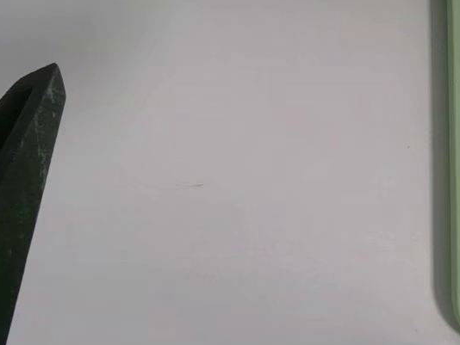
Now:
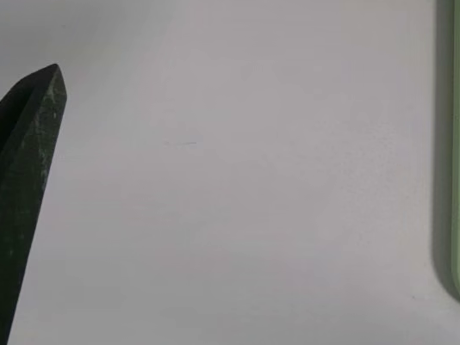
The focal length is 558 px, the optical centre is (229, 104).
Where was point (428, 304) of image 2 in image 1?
[431, 336]
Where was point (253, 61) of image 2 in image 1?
[258, 106]
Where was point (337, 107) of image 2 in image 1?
[338, 148]
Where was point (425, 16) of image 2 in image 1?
[420, 59]
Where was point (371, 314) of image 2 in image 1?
out of view
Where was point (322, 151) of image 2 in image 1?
[325, 190]
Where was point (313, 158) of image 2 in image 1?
[316, 197]
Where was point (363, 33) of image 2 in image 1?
[362, 76]
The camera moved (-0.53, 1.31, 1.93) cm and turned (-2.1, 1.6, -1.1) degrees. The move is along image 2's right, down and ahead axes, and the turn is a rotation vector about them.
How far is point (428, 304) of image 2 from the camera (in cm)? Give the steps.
Same point in image 1: (431, 336)
Lens distortion: small
Without the rotation = (431, 336) rotated by (2.1, -1.6, 1.1) degrees = (407, 314)
Disparity in x = 407 - 428 = -21 px
Pixels from centre = 407 - 229 = 178 px
Depth = (focal length × move right - pixels from centre × move ahead) / disparity = (558 × (-0.53) - 178 × 1.93) / (-21) = (-295.74 - 343.54) / (-21) = -639.28 / (-21) = 30.4 cm
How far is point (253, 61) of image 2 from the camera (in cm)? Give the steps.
Same point in image 1: (258, 106)
Lens distortion: small
Without the rotation = (258, 106) rotated by (2.1, -1.6, 1.1) degrees = (243, 86)
Disparity in y = 86 - 61 = 25 px
Pixels from centre = 86 - 104 = -18 px
Depth = (focal length × move down - pixels from centre × move ahead) / disparity = (558 × 1.31 - (-18) × 1.93) / 25 = (730.98 - (-34.74)) / 25 = 765.72 / 25 = 30.6 cm
